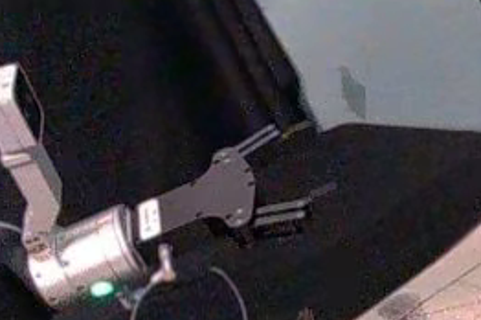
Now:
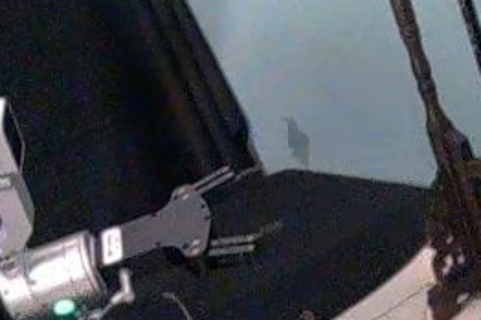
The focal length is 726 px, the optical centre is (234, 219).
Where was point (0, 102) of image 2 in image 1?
[13, 67]
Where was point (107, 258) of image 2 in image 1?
[144, 233]
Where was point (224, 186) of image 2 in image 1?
[270, 146]
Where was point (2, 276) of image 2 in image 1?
[33, 259]
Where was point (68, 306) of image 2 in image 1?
[106, 287]
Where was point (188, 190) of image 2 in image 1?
[229, 153]
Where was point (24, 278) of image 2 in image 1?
[56, 260]
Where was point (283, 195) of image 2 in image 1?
[338, 153]
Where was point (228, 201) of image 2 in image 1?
[277, 162]
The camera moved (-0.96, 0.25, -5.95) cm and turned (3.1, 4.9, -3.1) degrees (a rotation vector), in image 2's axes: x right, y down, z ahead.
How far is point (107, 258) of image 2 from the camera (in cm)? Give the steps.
Match in image 1: (144, 233)
Lens distortion: small
With the camera's turn undone = (144, 233) rotated by (-3.1, -4.9, 3.1) degrees = (78, 266)
Shift in x = 78 - 107 = -29 px
Pixels from centre = 78 - 234 = -156 px
Depth = (focal length * move right - pixels from centre * move ahead) / shift = (726 * (-0.96) - (-156) * (-5.95)) / (-29) = (-696.96 - 928.2) / (-29) = -1625.16 / (-29) = 56.0 cm
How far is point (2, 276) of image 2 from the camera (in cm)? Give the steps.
Match in image 1: (33, 259)
Lens distortion: small
With the camera's turn undone = (33, 259) rotated by (-3.1, -4.9, 3.1) degrees = (-40, 287)
Shift in x = -40 - 2 = -42 px
Pixels from centre = -40 - 234 = -274 px
Depth = (focal length * move right - pixels from centre * move ahead) / shift = (726 * (-0.96) - (-274) * (-5.95)) / (-42) = (-696.96 - 1630.3) / (-42) = -2327.26 / (-42) = 55.4 cm
